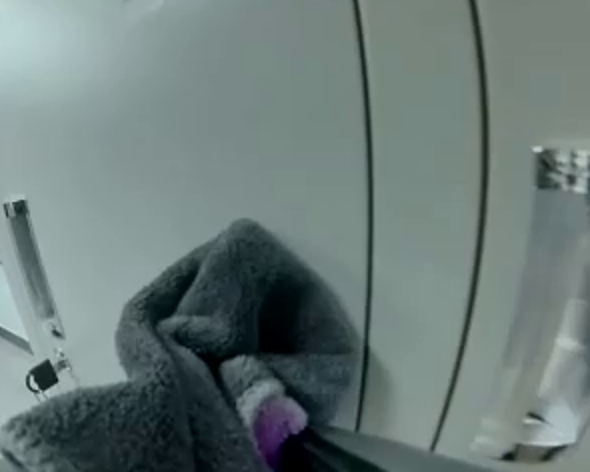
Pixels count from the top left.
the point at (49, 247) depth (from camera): 14.8 cm
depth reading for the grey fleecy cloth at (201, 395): 6.7 cm
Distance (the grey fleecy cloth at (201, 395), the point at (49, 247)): 15.4 cm
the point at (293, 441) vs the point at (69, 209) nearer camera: The point at (293, 441)
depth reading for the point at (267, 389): 7.4 cm
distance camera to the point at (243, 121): 8.8 cm
